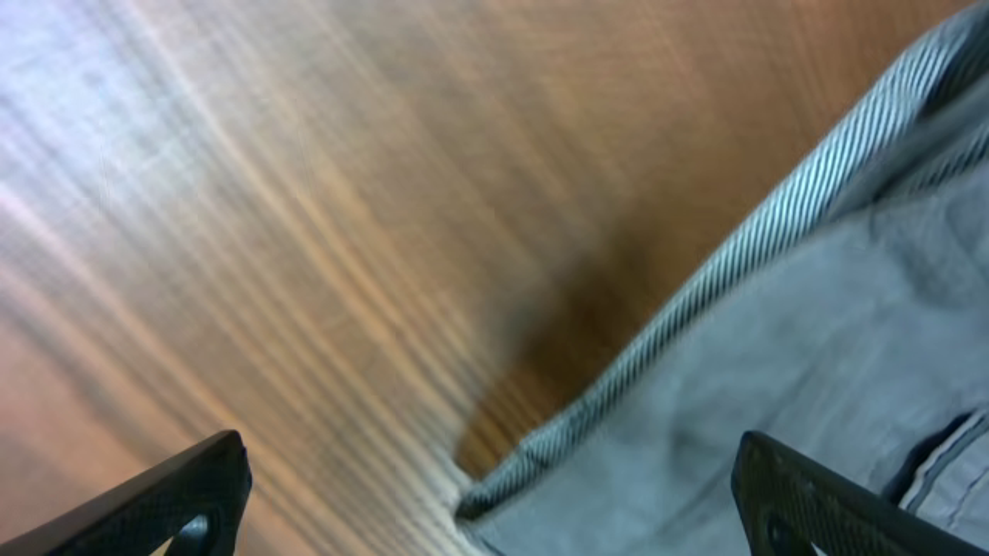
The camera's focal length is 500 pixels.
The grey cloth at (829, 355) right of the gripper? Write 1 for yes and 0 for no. 1
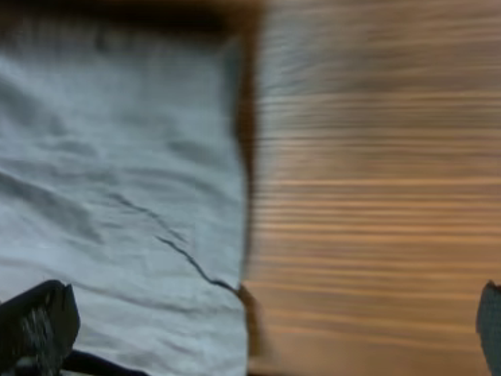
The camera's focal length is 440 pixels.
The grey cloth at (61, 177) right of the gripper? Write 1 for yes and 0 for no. 0
